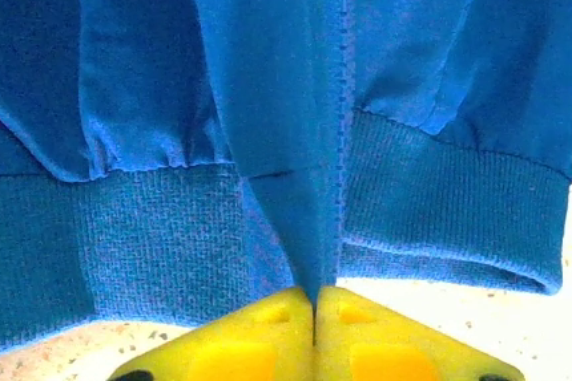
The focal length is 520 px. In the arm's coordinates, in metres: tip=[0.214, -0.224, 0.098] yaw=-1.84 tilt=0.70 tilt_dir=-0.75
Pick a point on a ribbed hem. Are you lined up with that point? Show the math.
Ribbed hem: at (148, 248)
Spot straight below the gripper: (241, 274)
Offset right in the picture ≈ -0.025 m
Offset up in the picture ≈ 0.007 m
Picture right, in the arm's axes = (cos(yaw), sin(yaw)) = (cos(-1.84), sin(-1.84)) = (-0.266, -0.964)
Picture up, in the arm's axes = (-sin(yaw), cos(yaw)) = (0.964, -0.266)
Move = offset right × picture right + offset up × picture up = -0.025 × (-0.266, -0.964) + 0.007 × (0.964, -0.266) = (0.013, 0.022) m
Goal = tip + move = (0.214, -0.224) + (0.013, 0.022) = (0.227, -0.202) m
Distance to move = √(0.013² + 0.022²) = 0.026 m
Lined up (within 0.02 m)? 0.026 ≥ 0.02, so no
